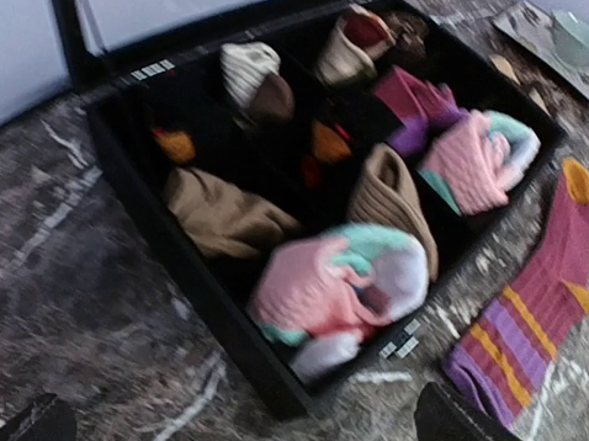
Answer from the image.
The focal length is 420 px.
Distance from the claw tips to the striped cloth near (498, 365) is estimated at twenty-seven centimetres.
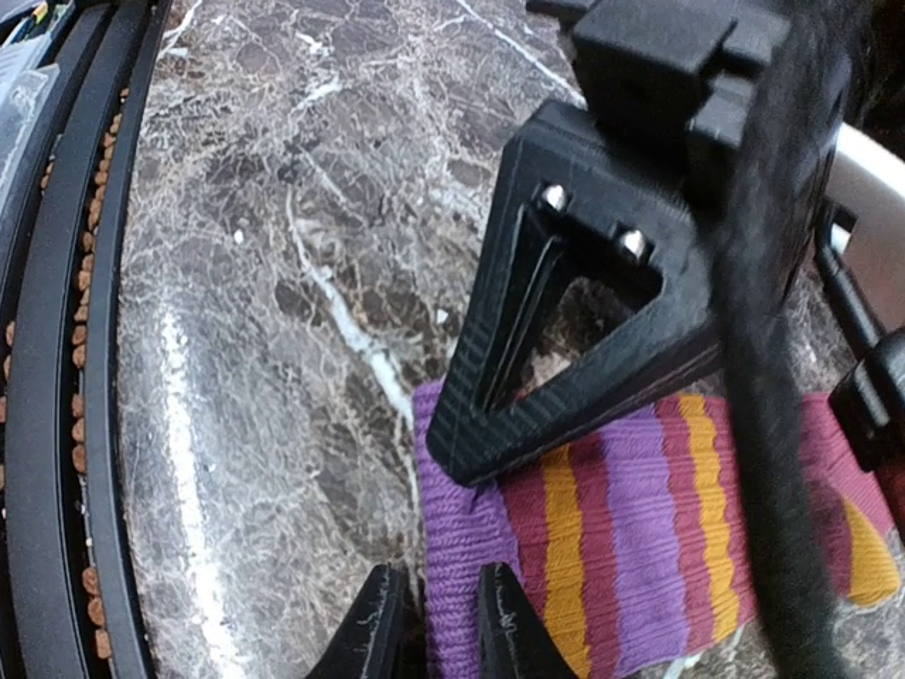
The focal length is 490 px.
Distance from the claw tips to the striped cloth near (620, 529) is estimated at five centimetres.
